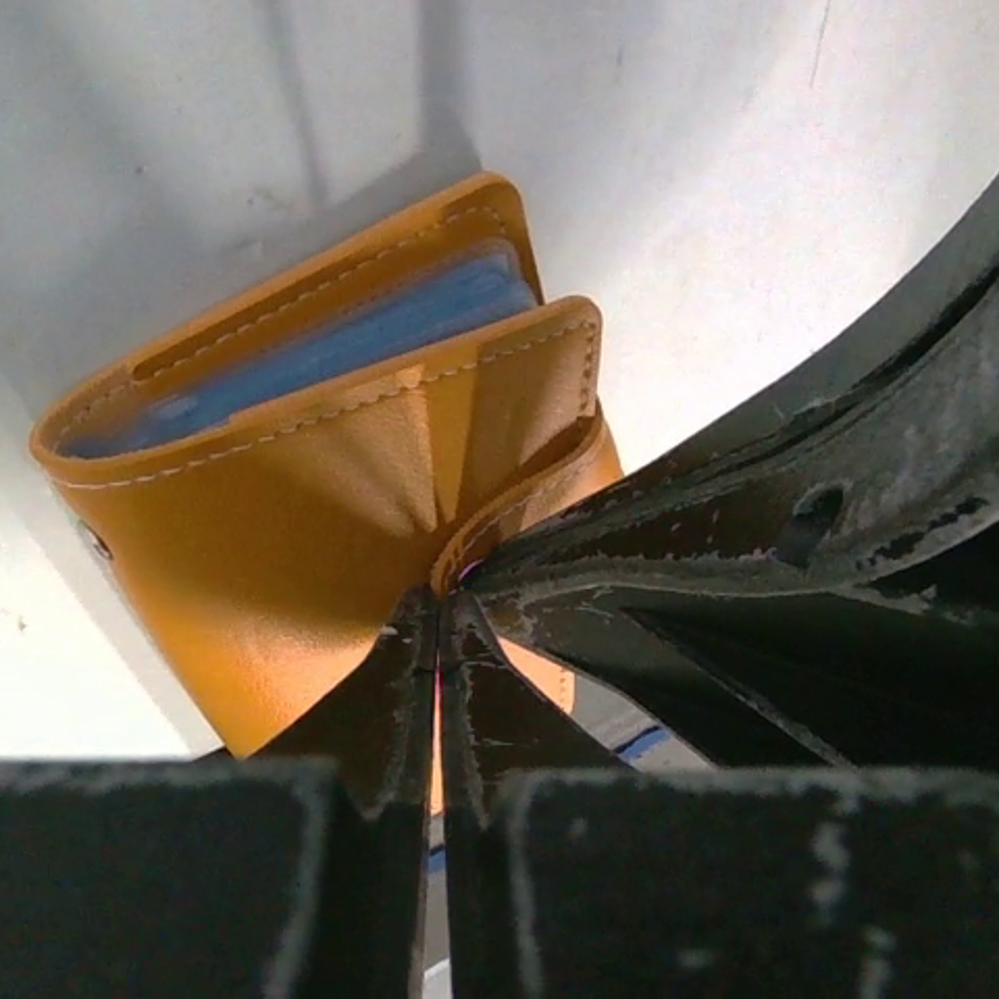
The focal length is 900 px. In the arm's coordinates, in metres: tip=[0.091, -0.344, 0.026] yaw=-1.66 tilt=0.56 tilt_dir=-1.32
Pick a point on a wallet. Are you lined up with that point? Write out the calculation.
Wallet: pixel (292, 463)
Where the gripper would land: (388, 549)
Error right in the picture ≈ -0.020 m
Error up in the picture ≈ 0.038 m
Picture right, in the arm's axes = (cos(yaw), sin(yaw)) = (cos(-1.66), sin(-1.66)) = (-0.089, -0.996)
Picture up, in the arm's axes = (-sin(yaw), cos(yaw)) = (0.996, -0.089)
Move = error right · picture right + error up · picture up = -0.020 · (-0.089, -0.996) + 0.038 · (0.996, -0.089) = (0.040, 0.017) m
New position = tip + move = (0.091, -0.344) + (0.040, 0.017) = (0.131, -0.327) m
Distance to move = √(0.040² + 0.017²) = 0.043 m
Lined up (within 0.02 m)? 0.043 ≥ 0.02, so no
